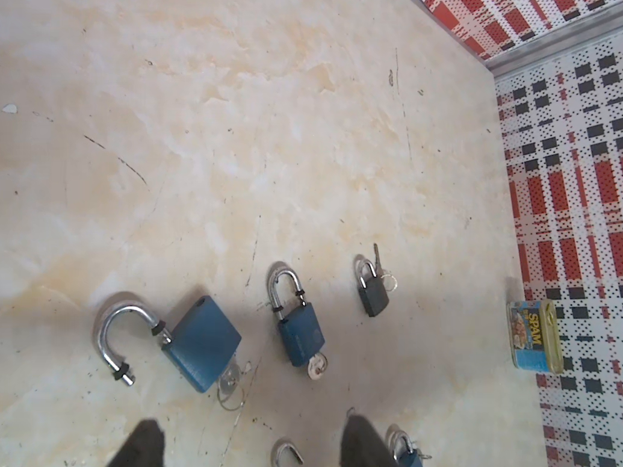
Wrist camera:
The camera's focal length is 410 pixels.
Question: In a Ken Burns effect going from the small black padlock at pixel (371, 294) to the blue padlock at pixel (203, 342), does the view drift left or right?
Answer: left

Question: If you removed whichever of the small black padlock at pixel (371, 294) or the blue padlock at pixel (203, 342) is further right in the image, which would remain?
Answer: the blue padlock

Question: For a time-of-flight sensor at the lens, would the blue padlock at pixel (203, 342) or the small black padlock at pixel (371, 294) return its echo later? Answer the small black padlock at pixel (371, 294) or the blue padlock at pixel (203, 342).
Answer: the small black padlock

